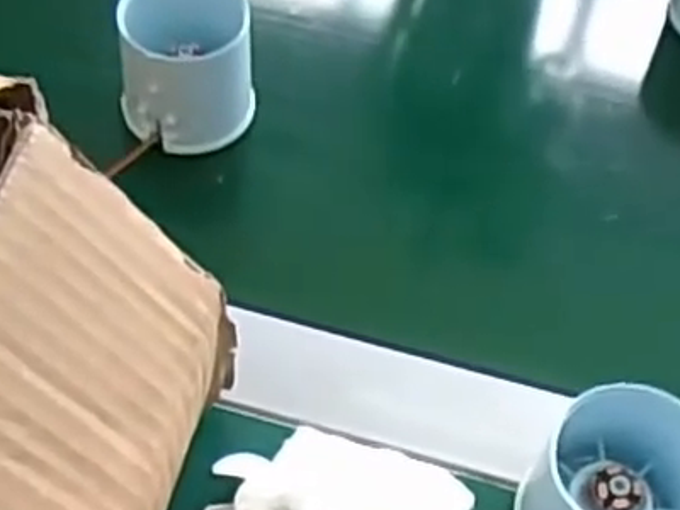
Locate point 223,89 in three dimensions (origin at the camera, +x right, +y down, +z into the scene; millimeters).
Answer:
(-48, -67, 465)

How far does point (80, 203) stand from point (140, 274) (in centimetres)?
2.8

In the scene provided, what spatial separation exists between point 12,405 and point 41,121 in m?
0.08

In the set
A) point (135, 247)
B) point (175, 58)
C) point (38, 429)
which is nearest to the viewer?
point (38, 429)

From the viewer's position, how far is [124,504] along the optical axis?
1.016ft

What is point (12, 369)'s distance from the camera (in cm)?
28.7

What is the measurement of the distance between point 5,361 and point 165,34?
21.2 centimetres

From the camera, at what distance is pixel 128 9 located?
45.2cm

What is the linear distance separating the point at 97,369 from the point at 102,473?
1.11 inches

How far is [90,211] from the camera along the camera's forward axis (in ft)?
1.04

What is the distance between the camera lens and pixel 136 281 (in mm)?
326

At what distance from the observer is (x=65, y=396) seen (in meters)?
0.30

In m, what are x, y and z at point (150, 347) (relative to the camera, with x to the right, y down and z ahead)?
(-0.055, 0.027, 0.327)

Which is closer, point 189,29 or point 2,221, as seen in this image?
point 2,221

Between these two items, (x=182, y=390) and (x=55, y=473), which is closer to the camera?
(x=55, y=473)

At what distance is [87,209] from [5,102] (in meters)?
0.04

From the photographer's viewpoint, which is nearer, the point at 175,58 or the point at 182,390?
the point at 182,390

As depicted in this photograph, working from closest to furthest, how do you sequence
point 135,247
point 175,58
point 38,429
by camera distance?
1. point 38,429
2. point 135,247
3. point 175,58

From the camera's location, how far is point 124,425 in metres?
0.31

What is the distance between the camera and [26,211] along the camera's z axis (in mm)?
298

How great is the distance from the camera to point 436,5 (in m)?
0.79

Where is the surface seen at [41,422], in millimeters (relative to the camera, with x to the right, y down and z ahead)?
(-77, 43, 291)
